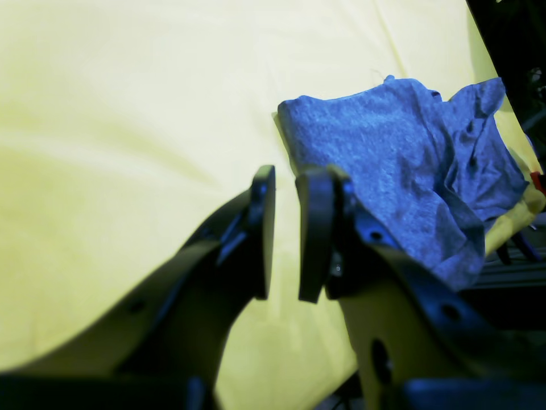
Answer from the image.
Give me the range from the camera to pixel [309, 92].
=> 29.0cm
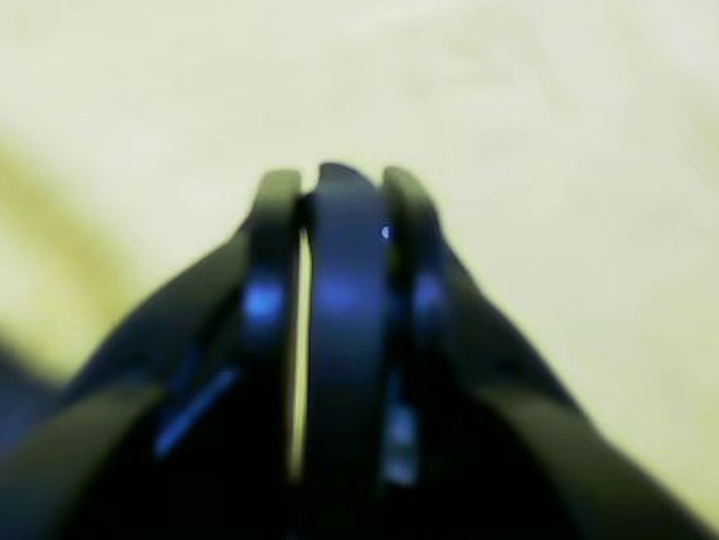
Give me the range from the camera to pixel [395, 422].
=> 9.6cm
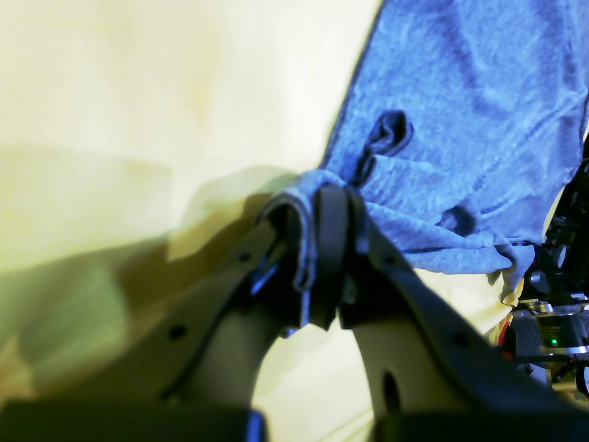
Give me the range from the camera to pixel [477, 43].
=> 16.6cm
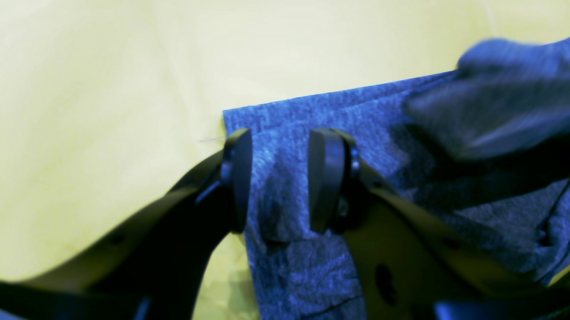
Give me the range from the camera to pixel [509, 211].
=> 19.8cm
